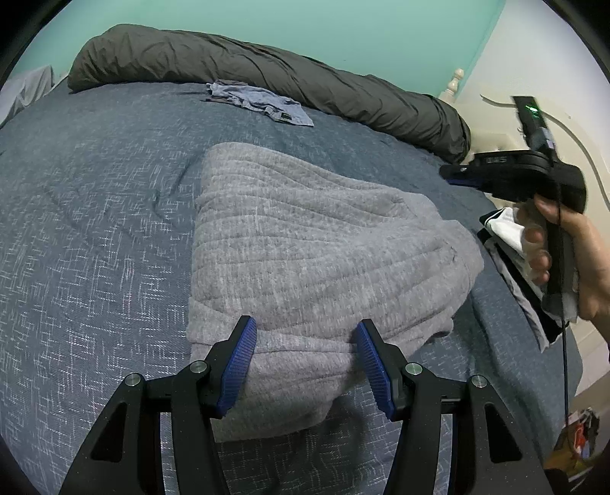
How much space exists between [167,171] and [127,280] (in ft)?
0.53

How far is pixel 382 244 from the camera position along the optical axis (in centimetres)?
15.9

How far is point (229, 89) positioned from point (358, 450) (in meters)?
0.75

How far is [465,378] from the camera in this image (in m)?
0.21

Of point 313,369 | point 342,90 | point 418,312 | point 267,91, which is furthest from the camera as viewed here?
point 342,90

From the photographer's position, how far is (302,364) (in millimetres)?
108

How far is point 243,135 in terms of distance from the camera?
38.3cm

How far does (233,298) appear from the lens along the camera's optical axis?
0.397ft

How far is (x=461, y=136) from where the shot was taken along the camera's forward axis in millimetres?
802

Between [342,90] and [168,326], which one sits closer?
[168,326]

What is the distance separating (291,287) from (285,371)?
0.148 feet

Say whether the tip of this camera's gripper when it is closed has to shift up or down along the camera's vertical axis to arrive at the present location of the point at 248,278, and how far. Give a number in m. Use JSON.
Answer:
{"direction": "up", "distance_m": 0.026}

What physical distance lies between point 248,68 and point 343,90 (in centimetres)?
34.5

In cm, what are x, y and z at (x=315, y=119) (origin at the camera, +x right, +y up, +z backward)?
(3.1, 44.2, -62.9)

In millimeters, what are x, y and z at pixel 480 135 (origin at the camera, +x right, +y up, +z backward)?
(840, 614, -778)

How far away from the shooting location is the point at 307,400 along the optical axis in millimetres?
106

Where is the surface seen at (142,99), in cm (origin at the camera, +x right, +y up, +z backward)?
(-40.0, 40.2, -36.9)

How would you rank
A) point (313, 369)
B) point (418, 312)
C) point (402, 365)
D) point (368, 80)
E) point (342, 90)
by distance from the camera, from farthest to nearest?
point (368, 80) > point (342, 90) > point (418, 312) > point (313, 369) > point (402, 365)

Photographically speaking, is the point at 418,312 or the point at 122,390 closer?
the point at 122,390

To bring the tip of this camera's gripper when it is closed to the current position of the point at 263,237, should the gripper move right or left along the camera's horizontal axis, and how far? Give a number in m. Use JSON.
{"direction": "left", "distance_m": 0.026}

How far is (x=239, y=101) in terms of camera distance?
1.592 feet

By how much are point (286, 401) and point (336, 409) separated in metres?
0.07

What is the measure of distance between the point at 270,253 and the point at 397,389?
0.10 meters

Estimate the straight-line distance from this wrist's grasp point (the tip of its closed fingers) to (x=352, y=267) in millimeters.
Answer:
44

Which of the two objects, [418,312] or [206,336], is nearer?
[206,336]

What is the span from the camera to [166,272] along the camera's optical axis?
16.6 cm

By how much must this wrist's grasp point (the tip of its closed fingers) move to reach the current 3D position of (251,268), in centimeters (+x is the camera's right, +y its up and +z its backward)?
(-3.0, 3.2, -0.1)
